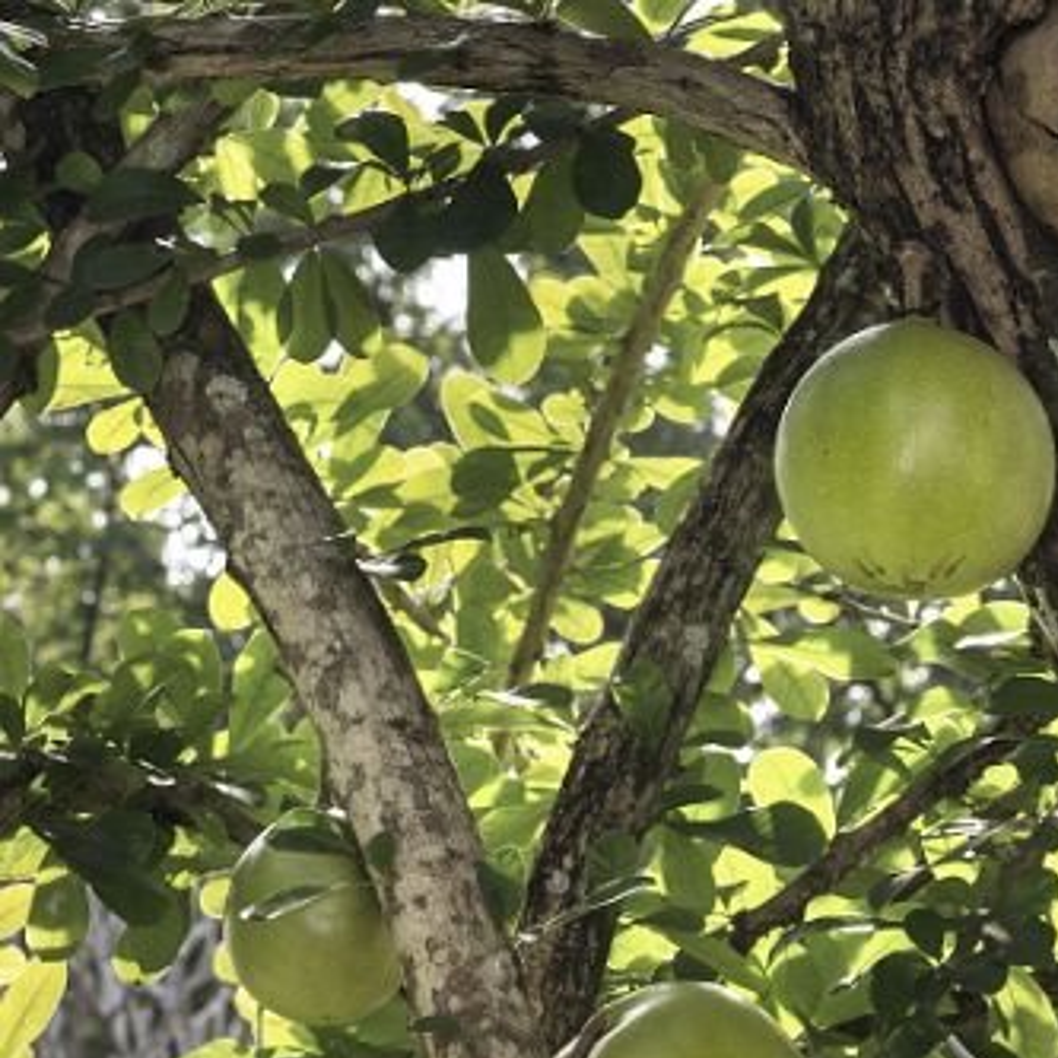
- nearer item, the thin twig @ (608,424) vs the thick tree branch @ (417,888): thick tree branch
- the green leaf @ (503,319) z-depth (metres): 2.74
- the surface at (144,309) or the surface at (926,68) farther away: surface at (144,309)
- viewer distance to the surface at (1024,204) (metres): 2.16
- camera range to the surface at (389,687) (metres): 2.32
